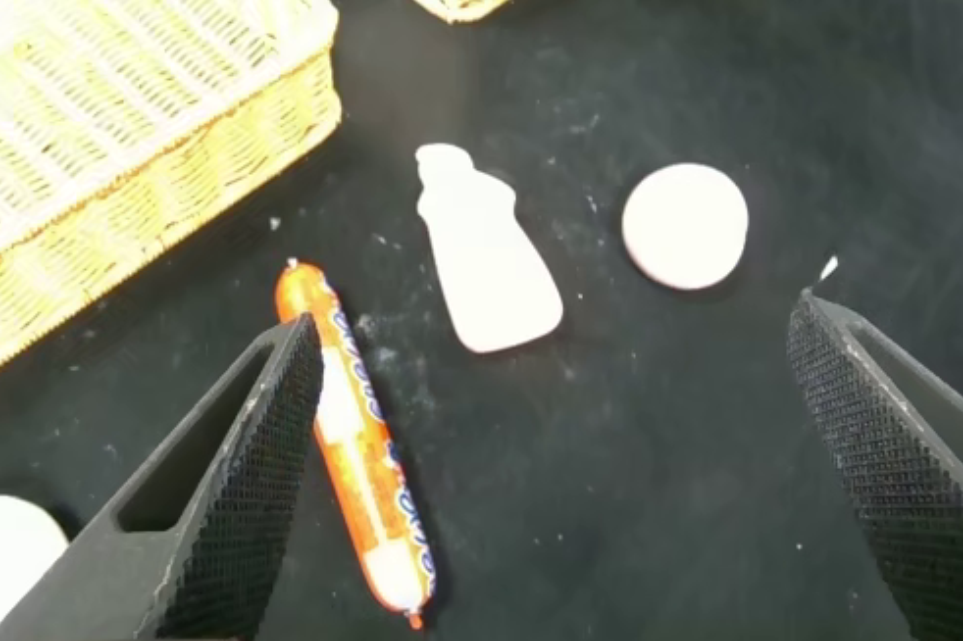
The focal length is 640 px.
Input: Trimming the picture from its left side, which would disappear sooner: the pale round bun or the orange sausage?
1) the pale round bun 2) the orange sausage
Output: 2)
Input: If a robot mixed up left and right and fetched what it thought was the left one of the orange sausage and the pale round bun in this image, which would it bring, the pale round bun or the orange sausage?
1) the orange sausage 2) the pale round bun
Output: 2)
